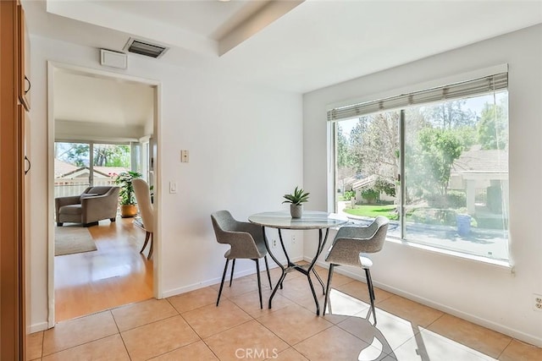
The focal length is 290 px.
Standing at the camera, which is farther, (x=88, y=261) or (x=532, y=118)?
(x=88, y=261)

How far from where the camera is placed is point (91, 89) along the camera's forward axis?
16.4ft

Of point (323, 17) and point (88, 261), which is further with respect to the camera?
point (88, 261)

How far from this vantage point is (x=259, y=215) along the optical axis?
2902 mm

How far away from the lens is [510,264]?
7.16ft

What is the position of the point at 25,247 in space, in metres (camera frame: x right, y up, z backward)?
(-1.38, -0.38, -1.62)

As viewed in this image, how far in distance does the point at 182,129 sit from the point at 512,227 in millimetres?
2930

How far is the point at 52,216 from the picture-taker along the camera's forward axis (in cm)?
227

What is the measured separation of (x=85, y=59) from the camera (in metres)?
2.38

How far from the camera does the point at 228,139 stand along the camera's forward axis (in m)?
3.21

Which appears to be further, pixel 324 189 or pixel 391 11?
pixel 324 189

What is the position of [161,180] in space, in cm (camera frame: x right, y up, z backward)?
(-105, 0, -275)

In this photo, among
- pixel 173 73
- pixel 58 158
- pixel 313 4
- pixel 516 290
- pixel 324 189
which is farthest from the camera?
pixel 58 158

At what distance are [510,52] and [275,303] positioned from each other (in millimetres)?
2795

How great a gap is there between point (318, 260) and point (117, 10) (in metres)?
3.31

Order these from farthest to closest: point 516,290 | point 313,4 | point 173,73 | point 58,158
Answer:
point 58,158
point 173,73
point 516,290
point 313,4

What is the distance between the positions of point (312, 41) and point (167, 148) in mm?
1627

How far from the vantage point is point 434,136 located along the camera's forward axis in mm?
2695

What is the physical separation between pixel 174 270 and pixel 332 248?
61.9 inches

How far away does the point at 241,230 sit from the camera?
3.06m

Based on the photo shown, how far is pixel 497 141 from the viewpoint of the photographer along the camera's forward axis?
2303mm

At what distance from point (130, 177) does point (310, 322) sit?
641 centimetres

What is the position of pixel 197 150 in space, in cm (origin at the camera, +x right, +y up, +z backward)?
(-76, 31, -298)
